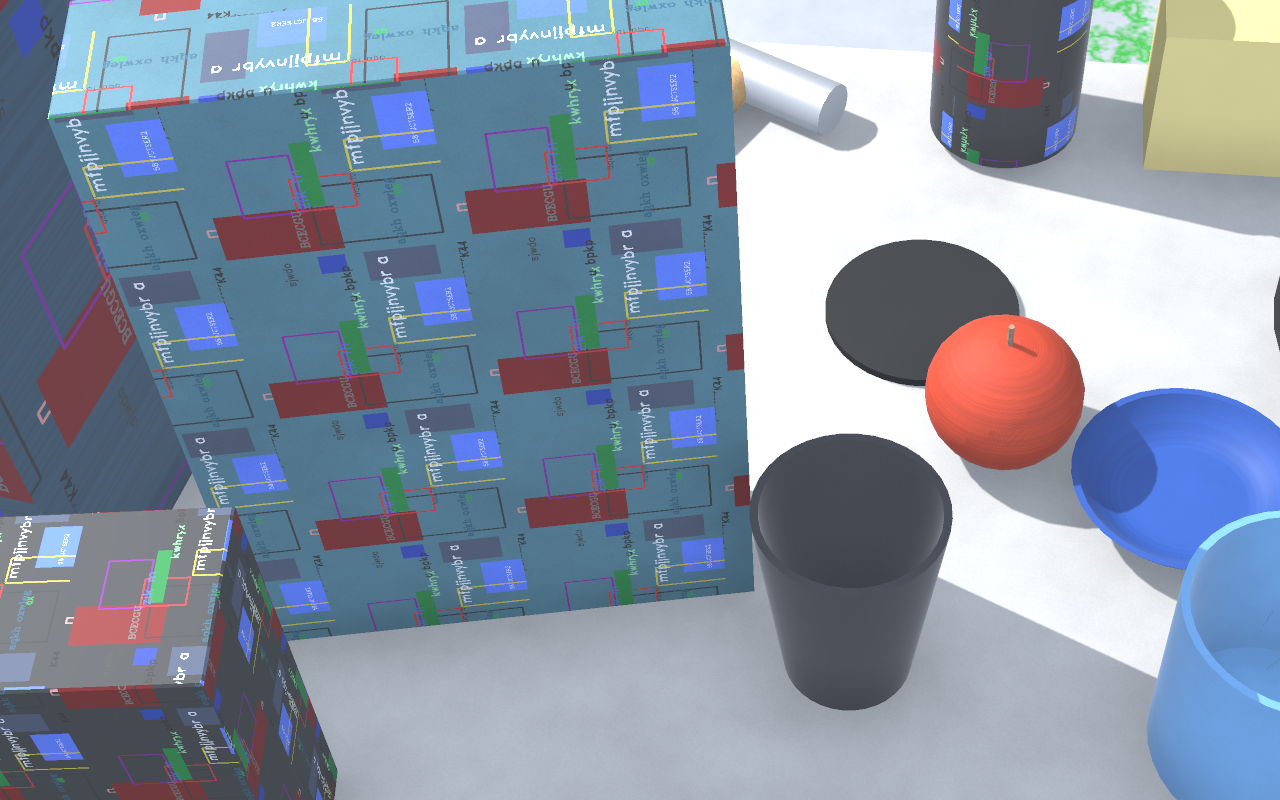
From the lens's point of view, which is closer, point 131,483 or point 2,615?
point 2,615

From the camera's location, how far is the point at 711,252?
2.011 feet

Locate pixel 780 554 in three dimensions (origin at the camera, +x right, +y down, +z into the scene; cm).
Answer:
(5.3, 5.8, 71.0)

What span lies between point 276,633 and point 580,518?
13.1 centimetres

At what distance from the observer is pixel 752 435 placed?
2.674 feet

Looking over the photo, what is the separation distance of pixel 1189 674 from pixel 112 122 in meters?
0.394

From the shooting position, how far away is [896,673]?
2.329ft

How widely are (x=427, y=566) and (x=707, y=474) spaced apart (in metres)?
0.118

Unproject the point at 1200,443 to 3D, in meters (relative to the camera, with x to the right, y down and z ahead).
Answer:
(0.235, 0.018, 0.789)

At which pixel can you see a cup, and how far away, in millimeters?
[849, 541], 727 millimeters

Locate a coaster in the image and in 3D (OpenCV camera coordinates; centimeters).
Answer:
(911, 304), at (12.3, -4.3, 85.2)

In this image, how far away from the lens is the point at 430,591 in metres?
0.744

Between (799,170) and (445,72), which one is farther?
(799,170)

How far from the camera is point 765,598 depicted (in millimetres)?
760

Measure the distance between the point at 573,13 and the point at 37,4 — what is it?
0.208 m

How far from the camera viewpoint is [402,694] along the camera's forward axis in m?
0.743

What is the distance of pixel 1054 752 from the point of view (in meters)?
0.706

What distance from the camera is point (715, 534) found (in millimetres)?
730

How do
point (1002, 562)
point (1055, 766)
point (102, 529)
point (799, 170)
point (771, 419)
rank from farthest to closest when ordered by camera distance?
point (799, 170), point (771, 419), point (1002, 562), point (1055, 766), point (102, 529)
